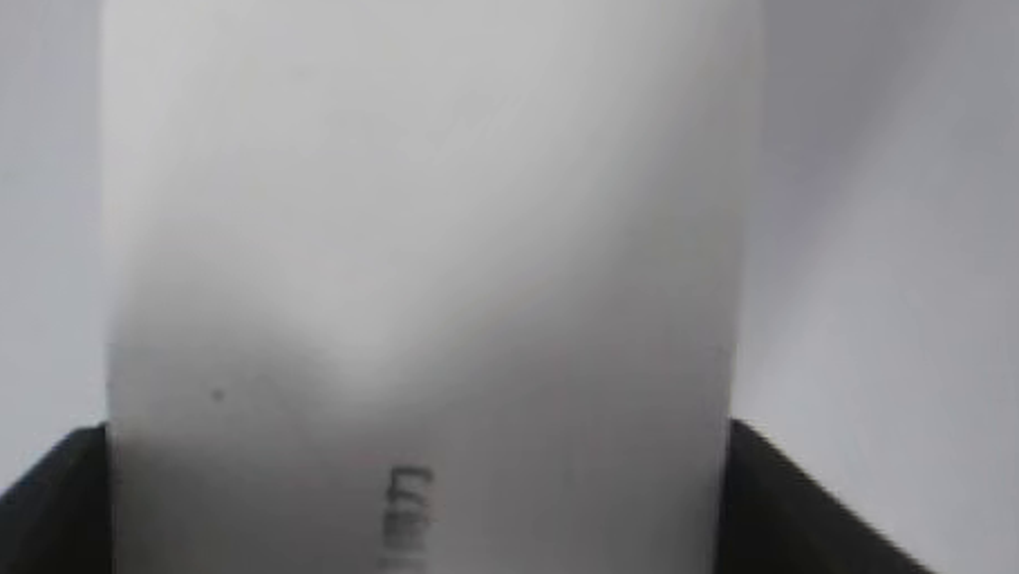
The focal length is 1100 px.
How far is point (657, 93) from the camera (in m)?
0.099
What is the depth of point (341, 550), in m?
0.105
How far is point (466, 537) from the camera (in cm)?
10.5
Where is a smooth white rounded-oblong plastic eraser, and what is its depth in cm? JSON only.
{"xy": [426, 117], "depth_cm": 9.9}
